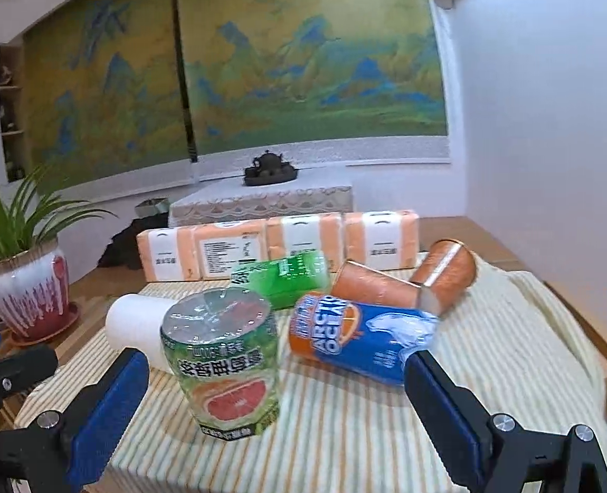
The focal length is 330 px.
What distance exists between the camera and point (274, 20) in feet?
4.96

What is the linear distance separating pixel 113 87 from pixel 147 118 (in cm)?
36.5

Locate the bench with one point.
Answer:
[511,400]

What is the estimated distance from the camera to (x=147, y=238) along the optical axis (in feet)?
1.64

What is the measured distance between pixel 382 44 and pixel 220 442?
6.219 ft

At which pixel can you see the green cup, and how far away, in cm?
[224,369], 19.1 cm

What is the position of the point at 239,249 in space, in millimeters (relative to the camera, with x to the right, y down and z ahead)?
(-97, 5, 489)

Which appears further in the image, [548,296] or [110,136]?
[110,136]

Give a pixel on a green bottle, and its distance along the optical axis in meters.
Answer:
[284, 279], 0.380 meters

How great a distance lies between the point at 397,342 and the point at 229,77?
1816 mm

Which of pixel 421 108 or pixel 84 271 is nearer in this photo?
pixel 421 108

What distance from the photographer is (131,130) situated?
5.787 ft

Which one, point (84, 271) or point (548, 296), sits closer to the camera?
point (548, 296)

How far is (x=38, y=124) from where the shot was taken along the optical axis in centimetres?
176.2

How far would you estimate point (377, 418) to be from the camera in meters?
0.23

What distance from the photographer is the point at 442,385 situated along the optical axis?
8.6 cm

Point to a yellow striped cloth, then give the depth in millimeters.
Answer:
(353, 443), 208 millimeters

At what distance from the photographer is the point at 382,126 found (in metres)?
1.69

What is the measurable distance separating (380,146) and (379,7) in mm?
843

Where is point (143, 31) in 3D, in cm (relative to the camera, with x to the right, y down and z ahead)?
(-96.4, -137.4, 153.2)

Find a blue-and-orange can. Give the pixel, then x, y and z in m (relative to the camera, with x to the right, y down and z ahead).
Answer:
(361, 337), at (0.047, 0.072, 0.252)

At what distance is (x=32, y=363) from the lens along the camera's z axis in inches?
4.38
